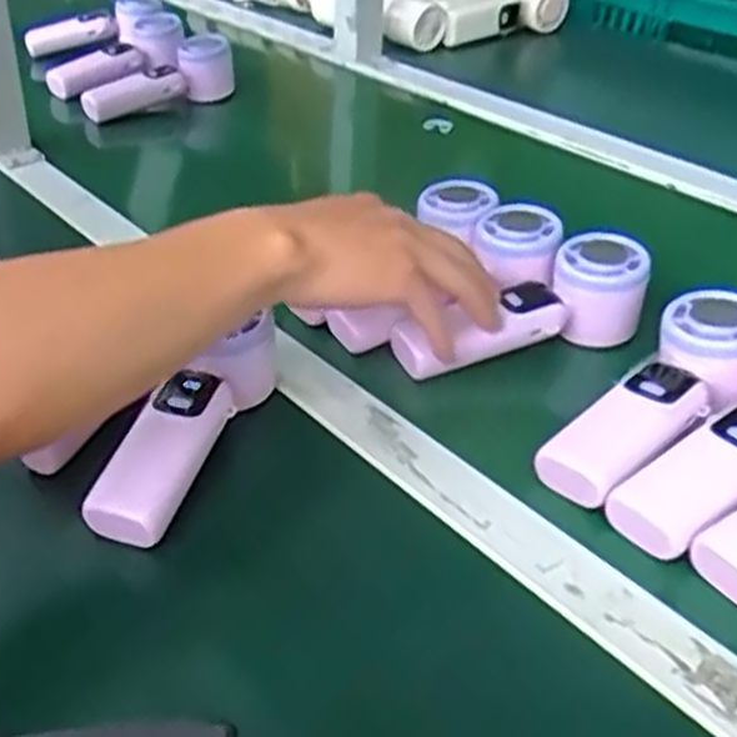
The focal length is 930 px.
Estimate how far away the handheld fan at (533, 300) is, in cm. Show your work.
Endpoints: (392, 329), (647, 284)
Physical span ≈ 16.2 cm
Apparent span = √((647 − 392)² + (329 − 284)²) = 259 px
Distance = focal length × physical span / apparent span = 930 × 16.2 / 259 = 58.2 cm
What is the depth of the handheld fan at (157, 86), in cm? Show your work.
Endpoints: (80, 96), (234, 69)
Physical span ≈ 16.1 cm
Apparent span = √((234 − 80)² + (96 − 69)²) = 156 px
Distance = focal length × physical span / apparent span = 930 × 16.1 / 156 = 96.0 cm
